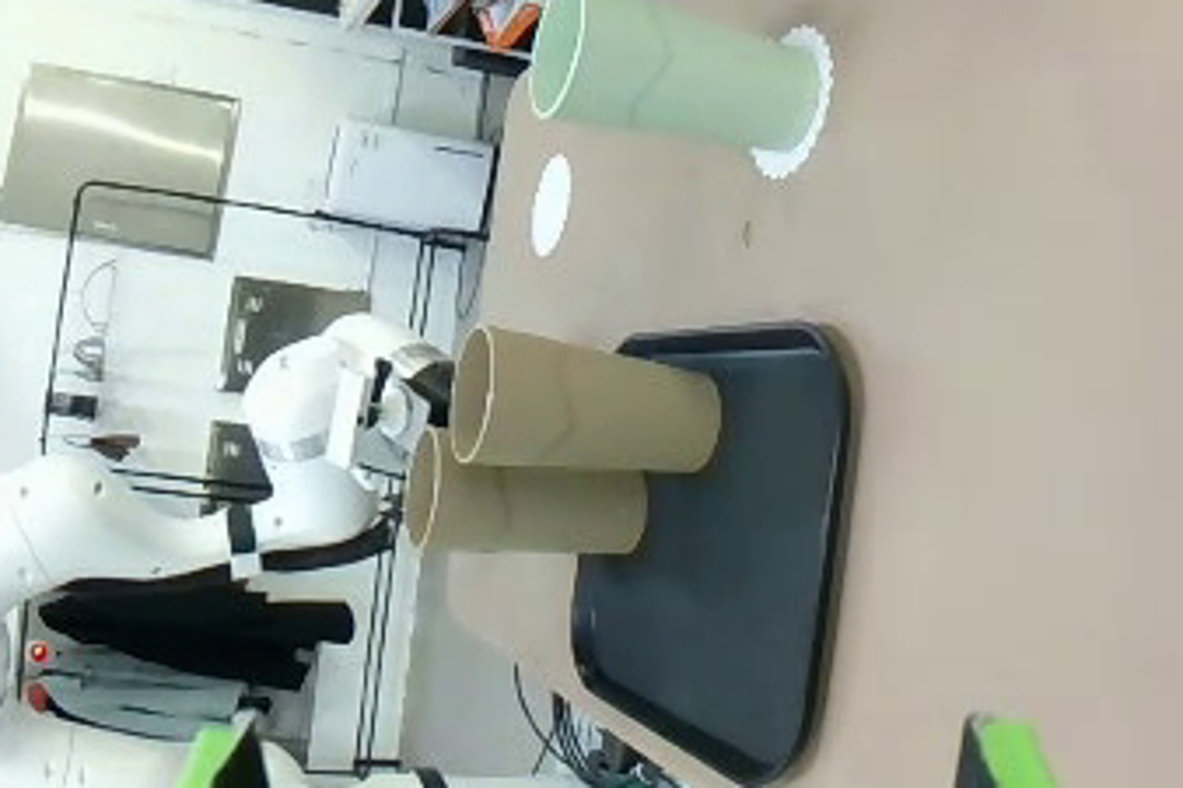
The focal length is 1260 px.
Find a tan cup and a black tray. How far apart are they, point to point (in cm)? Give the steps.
Tan cup: pixel (533, 397), depth ≈ 74.0 cm
Black tray: pixel (698, 632), depth ≈ 78.6 cm
Offset across the image ≈ 18.2 cm
Depth offset = 78.6 − 74.0 = 4.6 cm
Total distance = √(offset across the image² + depth offset²) = √(18.2² + 4.6²) = 18.8 cm
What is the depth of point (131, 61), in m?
4.39
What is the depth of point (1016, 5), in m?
0.56
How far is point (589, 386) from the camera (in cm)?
75.8
